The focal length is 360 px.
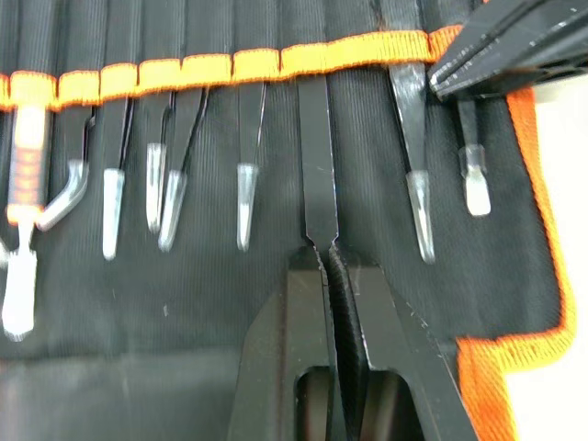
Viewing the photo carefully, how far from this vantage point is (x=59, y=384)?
0.330 feet

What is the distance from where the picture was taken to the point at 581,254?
96 millimetres

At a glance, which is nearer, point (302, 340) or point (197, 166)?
point (302, 340)

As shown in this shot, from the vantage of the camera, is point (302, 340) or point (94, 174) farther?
point (94, 174)

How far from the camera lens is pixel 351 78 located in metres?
0.112

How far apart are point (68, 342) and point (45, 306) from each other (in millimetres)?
13

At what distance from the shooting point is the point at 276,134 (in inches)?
4.40

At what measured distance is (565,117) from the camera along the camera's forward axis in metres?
0.103

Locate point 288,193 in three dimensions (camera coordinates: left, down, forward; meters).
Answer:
(0.001, -0.007, 0.107)

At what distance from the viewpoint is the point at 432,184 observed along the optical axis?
0.339ft

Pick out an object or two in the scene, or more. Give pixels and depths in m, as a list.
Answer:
- flat black tweezers (317, 157): 0.107 m

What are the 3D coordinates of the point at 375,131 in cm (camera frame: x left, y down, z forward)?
(-2.4, -2.6, 10.7)

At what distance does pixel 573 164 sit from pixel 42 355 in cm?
16.1

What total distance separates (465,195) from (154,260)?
3.61 inches

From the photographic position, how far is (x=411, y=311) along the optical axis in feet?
0.219

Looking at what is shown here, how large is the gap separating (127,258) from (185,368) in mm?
36

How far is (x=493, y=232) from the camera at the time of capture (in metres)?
0.100
